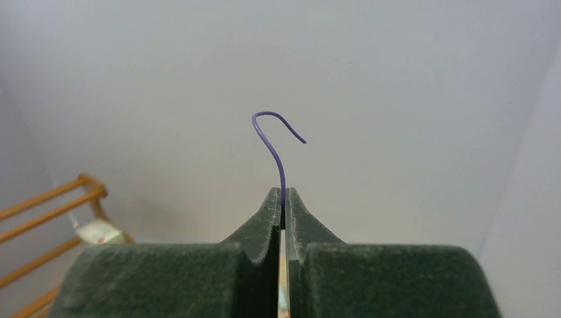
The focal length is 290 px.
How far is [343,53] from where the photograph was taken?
553 mm

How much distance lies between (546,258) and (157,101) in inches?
32.86

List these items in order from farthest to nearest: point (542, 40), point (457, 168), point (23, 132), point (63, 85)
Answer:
point (23, 132) → point (63, 85) → point (457, 168) → point (542, 40)

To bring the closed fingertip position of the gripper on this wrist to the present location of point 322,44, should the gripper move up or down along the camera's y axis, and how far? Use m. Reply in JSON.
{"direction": "up", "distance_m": 0.245}

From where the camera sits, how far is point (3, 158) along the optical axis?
71.6 centimetres

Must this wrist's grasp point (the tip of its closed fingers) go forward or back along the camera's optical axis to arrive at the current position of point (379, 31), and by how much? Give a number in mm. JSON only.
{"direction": "forward", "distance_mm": 376}

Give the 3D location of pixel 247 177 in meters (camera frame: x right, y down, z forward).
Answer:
(-0.097, 0.034, 0.721)

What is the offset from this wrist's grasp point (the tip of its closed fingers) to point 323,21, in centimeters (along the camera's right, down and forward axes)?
(7.2, -27.9, 38.2)

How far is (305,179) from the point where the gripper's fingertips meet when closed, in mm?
550

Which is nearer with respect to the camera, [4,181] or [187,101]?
[187,101]

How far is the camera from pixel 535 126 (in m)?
0.538

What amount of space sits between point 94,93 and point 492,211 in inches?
38.45

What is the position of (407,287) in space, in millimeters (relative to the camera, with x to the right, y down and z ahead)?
(13, 14, 32)

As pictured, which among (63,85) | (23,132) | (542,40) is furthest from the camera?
(23,132)

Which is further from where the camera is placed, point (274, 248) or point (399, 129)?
point (399, 129)

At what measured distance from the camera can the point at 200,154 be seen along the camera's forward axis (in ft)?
2.333

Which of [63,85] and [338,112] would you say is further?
[63,85]

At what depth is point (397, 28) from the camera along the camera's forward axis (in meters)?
0.518

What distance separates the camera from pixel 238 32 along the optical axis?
0.564 meters

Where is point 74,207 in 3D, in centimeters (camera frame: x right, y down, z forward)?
(-42.2, 8.6, 56.7)

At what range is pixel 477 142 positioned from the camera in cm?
59.2

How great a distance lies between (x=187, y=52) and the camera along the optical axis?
59.7 centimetres

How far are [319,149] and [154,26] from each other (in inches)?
16.96

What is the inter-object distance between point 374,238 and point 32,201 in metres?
0.780

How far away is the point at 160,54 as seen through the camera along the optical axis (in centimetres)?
60.8

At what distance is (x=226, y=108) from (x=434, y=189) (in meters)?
0.509
